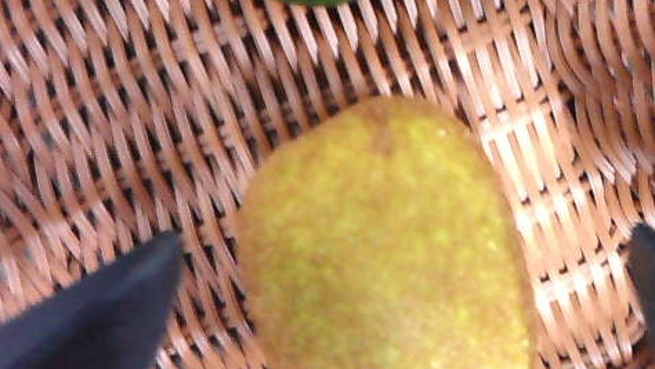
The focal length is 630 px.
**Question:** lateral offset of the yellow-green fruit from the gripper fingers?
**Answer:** 0.4 centimeters left.

